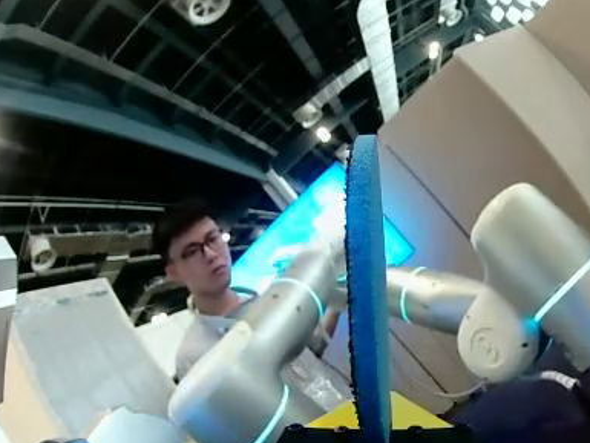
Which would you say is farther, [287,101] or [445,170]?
[287,101]

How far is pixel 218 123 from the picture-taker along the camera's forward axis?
6297 millimetres

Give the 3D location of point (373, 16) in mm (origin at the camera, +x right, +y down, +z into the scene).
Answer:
(1083, -3717, 4821)

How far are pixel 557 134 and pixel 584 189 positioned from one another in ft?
1.106

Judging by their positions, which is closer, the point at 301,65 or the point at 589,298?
the point at 589,298

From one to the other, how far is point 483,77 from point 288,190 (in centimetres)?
614.6

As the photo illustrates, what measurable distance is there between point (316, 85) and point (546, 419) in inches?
281.28

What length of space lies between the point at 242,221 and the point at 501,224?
7.754 m

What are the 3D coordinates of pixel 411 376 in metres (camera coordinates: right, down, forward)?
(0.775, 1.067, 1.937)

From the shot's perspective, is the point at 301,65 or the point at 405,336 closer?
the point at 405,336

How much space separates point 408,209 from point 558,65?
1.459m

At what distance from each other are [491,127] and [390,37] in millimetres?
5300

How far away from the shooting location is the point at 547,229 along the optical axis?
222 millimetres

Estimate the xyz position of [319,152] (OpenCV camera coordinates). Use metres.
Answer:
(0.571, -1.771, 8.190)

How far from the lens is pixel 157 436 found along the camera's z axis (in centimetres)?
42.0

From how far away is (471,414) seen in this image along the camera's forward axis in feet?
2.259

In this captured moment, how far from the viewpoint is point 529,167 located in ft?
4.414

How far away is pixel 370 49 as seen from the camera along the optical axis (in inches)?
222.07

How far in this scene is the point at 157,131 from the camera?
5.277 m

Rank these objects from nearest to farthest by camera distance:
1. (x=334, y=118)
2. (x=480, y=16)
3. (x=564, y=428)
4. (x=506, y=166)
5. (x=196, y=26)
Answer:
(x=564, y=428), (x=506, y=166), (x=196, y=26), (x=480, y=16), (x=334, y=118)

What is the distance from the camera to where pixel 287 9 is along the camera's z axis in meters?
4.662

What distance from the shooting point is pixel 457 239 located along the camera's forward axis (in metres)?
1.729

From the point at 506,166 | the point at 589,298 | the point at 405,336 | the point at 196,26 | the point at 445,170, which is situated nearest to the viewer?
the point at 589,298
